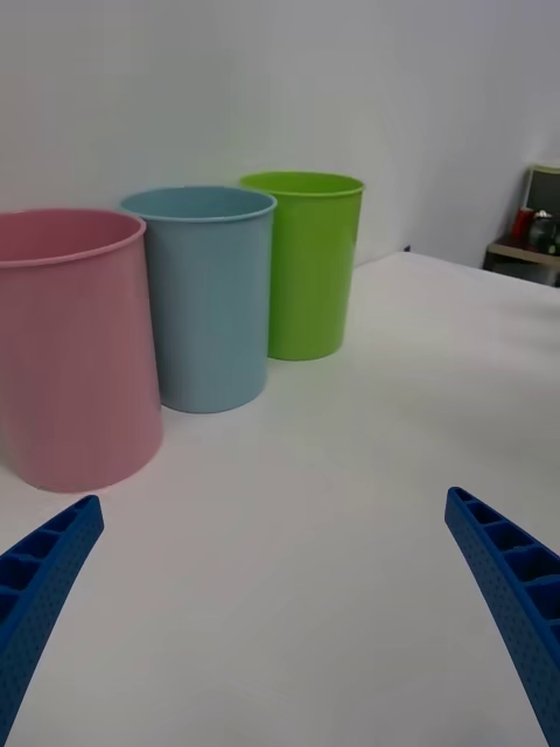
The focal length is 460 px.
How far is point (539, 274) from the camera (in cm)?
158.8
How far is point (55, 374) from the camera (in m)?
0.360
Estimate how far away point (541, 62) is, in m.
1.241
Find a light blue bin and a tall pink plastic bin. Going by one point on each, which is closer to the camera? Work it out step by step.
Light blue bin: pixel (209, 269), depth ≈ 43.9 cm
Tall pink plastic bin: pixel (78, 379), depth ≈ 37.1 cm
Compare the depths: 37.1 < 43.9
Closer to the camera: tall pink plastic bin
